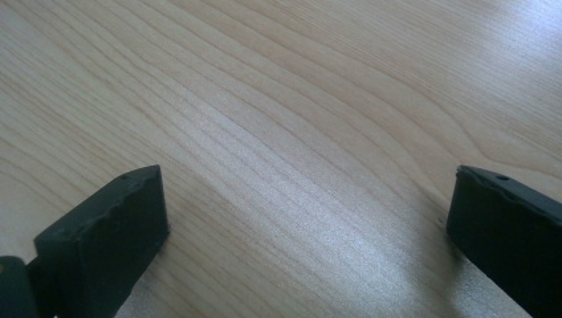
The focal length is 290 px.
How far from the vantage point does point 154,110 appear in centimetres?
11.8

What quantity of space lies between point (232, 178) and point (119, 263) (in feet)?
0.16

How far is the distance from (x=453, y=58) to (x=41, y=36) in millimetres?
194

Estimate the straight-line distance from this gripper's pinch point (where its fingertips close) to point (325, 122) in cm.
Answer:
2.3

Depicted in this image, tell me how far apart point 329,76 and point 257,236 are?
7.4cm

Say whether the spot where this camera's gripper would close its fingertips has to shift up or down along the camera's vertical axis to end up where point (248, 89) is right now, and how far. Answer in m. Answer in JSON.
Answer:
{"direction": "up", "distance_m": 0.036}

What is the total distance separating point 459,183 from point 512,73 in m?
0.08

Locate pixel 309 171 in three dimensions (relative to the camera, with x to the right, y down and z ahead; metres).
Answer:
(0.011, 0.005, 0.106)

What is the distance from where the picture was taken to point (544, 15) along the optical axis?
0.466 ft

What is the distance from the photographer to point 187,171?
0.349 feet

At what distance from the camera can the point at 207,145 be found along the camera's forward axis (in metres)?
0.11

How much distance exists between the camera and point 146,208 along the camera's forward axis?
0.07 metres

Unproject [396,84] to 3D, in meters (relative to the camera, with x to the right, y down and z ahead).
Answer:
(0.050, -0.032, 0.124)

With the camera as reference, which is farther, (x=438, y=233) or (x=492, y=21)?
(x=492, y=21)

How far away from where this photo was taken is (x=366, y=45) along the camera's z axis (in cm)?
13.4

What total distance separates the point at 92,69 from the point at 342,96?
0.365 feet

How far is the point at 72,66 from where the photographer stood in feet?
0.42

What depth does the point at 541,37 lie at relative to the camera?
0.444 feet

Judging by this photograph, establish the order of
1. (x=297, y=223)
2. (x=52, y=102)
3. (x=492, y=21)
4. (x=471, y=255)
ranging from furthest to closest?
(x=492, y=21), (x=52, y=102), (x=297, y=223), (x=471, y=255)

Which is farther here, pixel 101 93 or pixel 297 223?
pixel 101 93

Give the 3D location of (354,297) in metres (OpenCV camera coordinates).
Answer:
(0.023, 0.043, 0.088)

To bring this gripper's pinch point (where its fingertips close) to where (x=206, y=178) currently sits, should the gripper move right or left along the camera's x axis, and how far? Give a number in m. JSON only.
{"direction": "left", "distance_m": 0.036}

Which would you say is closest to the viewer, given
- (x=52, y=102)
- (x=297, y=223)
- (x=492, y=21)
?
(x=297, y=223)

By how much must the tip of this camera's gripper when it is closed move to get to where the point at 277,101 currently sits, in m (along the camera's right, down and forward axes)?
(-0.010, -0.030, 0.007)

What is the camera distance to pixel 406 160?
0.11 m

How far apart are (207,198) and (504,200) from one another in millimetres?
85

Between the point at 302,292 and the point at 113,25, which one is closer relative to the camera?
the point at 302,292
